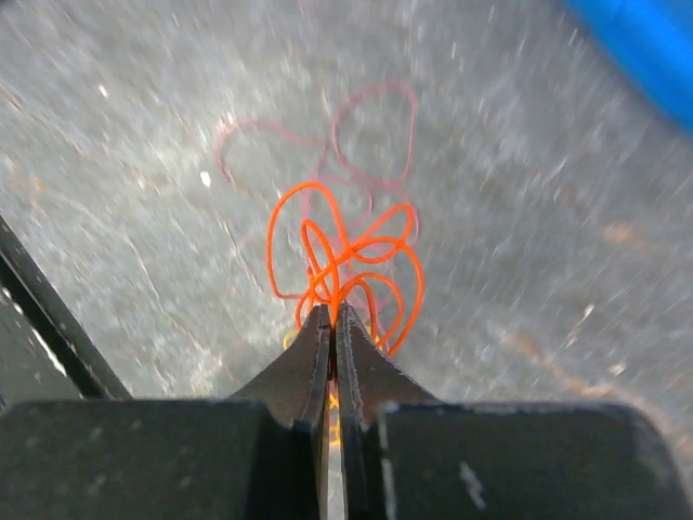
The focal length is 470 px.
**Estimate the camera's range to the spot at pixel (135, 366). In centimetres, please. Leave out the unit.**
36.1

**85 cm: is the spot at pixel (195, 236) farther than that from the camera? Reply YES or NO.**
NO

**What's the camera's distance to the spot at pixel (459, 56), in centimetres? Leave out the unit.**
31.6

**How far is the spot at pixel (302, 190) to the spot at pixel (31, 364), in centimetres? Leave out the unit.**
25.8

